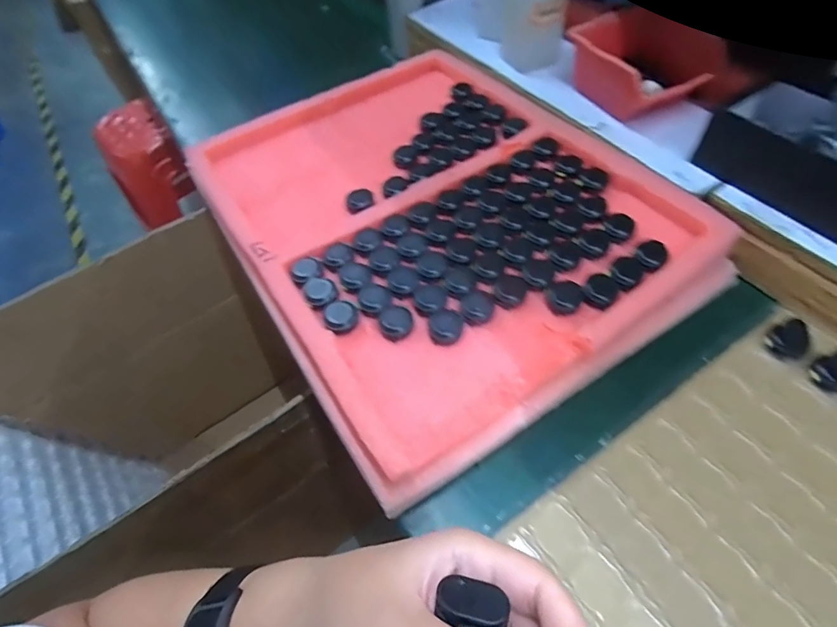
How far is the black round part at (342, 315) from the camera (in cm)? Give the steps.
Opposite edges: (322, 316), (358, 316)
True size ≈ 3.0 cm
Size in the image = 358 − 322 = 36 px
Focal length ≈ 450 px
Distance from the camera = focal length × true size / size in the image = 450 × 3.0 / 36 = 37.5 cm
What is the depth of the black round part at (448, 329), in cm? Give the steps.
Opposite edges: (446, 309), (446, 345)
True size ≈ 3.0 cm
Size in the image = 345 − 309 = 36 px
Distance from the camera = focal length × true size / size in the image = 450 × 3.0 / 36 = 37.5 cm
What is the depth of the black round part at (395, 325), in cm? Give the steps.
Opposite edges: (393, 305), (393, 342)
True size ≈ 3.1 cm
Size in the image = 342 − 305 = 37 px
Distance from the camera = focal length × true size / size in the image = 450 × 3.1 / 37 = 37.7 cm
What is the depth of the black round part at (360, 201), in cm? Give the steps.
Opposite edges: (345, 201), (374, 201)
True size ≈ 2.9 cm
Size in the image = 374 − 345 = 29 px
Distance from the camera = focal length × true size / size in the image = 450 × 2.9 / 29 = 45.0 cm
